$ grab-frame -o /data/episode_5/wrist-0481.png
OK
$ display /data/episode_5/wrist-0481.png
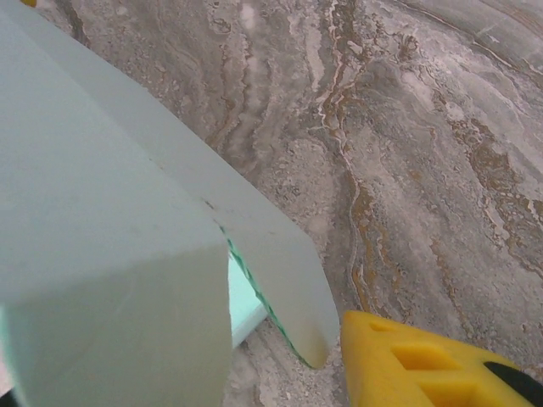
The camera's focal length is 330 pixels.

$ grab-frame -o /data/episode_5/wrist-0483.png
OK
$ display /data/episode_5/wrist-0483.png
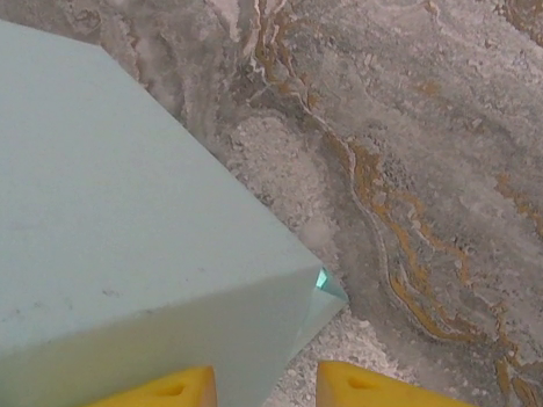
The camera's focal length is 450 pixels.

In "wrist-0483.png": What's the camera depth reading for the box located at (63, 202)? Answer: approx. 9.9 centimetres
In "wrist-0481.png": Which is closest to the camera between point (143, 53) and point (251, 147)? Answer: point (251, 147)
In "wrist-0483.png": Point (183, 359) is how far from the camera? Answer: approx. 9.6 centimetres
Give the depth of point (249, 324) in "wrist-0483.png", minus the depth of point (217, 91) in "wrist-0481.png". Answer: -13.8 centimetres
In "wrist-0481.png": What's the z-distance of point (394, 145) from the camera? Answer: approx. 22.9 centimetres
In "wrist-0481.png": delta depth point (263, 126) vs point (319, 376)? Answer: approx. 6.7 centimetres
